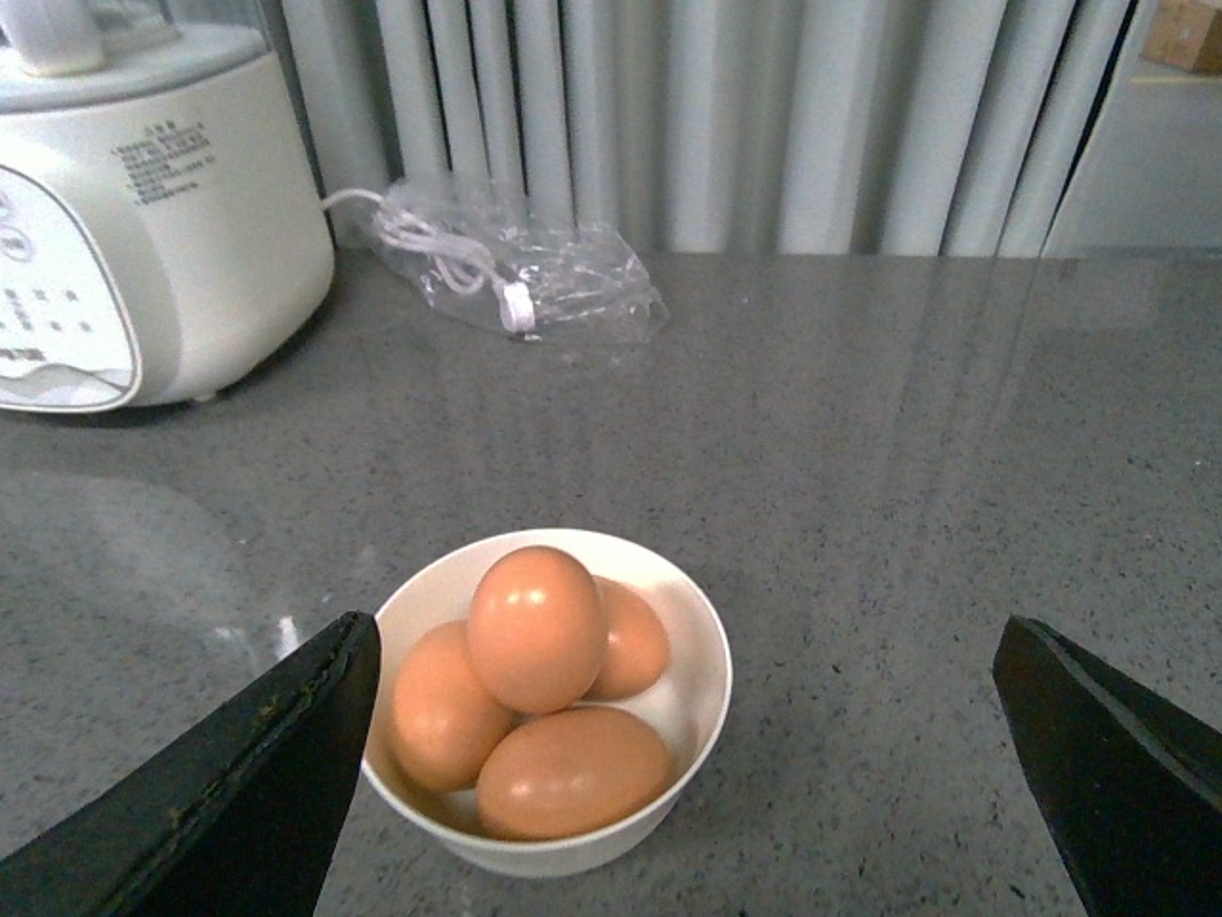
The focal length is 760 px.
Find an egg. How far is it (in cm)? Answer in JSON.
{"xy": [579, 768], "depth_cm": 21.3}
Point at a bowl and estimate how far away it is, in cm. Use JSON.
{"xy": [684, 705], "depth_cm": 25.5}
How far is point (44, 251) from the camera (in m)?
0.349
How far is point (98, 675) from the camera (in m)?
0.294
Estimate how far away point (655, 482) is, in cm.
38.3
